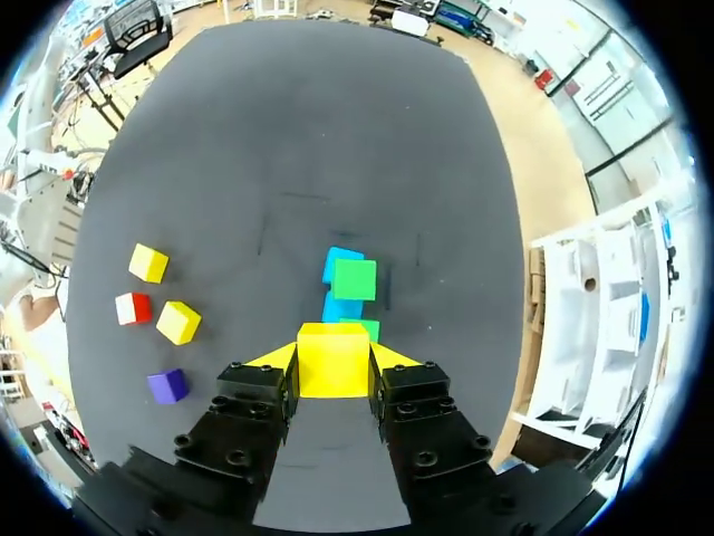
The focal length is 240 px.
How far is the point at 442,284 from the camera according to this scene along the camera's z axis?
0.777 feet

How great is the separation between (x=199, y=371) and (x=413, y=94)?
1.508 feet

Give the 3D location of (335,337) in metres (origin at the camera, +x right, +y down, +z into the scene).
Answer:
(-0.003, 0.033, 0.096)

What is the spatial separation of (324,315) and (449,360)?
0.147m

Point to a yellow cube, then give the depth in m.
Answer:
(333, 360), 0.093 m

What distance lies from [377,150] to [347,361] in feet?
0.792

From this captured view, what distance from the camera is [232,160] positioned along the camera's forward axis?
232 mm

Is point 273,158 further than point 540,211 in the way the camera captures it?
No

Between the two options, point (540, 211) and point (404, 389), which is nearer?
point (404, 389)

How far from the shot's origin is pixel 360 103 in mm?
269

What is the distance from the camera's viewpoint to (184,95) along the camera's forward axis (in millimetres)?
241

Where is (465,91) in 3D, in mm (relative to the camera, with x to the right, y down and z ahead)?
(234, -320, 314)

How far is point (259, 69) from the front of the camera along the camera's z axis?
0.264m

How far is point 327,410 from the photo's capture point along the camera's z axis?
199 millimetres

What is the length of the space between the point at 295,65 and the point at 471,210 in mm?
341

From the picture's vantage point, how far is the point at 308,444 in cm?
18.8

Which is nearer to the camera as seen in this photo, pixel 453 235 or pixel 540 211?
pixel 453 235

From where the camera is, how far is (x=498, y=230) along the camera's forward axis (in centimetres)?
26.1
